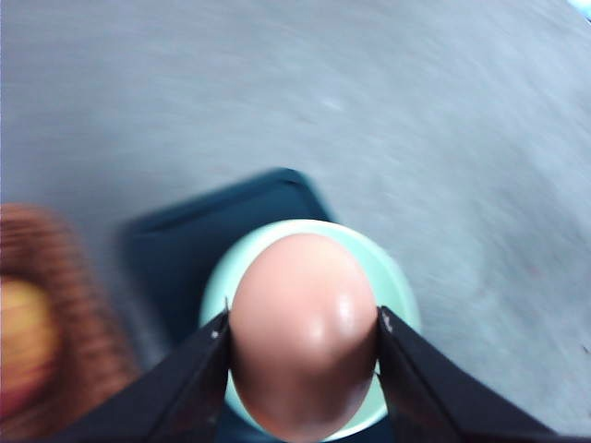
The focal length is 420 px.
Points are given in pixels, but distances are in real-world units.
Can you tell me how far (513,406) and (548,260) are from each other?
1.371 ft

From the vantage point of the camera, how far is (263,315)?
110 millimetres

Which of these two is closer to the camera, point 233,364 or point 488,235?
point 233,364

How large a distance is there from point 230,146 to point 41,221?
0.17 metres

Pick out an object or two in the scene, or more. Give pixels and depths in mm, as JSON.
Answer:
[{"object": "egg", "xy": [303, 334], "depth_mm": 107}, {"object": "bowl", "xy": [398, 287], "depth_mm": 292}]

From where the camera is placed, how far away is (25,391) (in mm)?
224

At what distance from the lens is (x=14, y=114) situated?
33.1 cm

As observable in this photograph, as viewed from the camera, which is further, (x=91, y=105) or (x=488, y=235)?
(x=488, y=235)

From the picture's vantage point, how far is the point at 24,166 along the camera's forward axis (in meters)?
0.31

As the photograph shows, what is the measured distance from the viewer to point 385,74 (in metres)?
0.49

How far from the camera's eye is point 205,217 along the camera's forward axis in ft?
1.11

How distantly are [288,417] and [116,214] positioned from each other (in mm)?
257

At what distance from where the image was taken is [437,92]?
0.51 m

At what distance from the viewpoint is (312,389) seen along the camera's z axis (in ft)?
0.35

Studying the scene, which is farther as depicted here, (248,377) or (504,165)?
(504,165)

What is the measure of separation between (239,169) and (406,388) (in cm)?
30.1

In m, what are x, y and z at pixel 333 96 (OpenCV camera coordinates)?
(0.028, -0.133, 0.449)

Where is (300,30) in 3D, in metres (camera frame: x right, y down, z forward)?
(-0.008, -0.218, 0.482)
